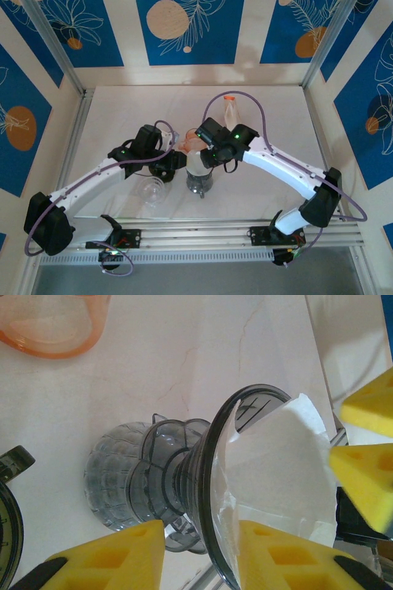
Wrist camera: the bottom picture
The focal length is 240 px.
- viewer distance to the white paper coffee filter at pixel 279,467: 0.151 m
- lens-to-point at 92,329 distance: 0.237 m
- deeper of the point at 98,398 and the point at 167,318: the point at 167,318
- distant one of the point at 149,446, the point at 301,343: the point at 301,343
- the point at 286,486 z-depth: 0.151 m
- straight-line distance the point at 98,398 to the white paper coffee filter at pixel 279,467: 0.182 m
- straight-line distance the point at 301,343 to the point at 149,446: 0.506 m
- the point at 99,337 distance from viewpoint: 0.242 m
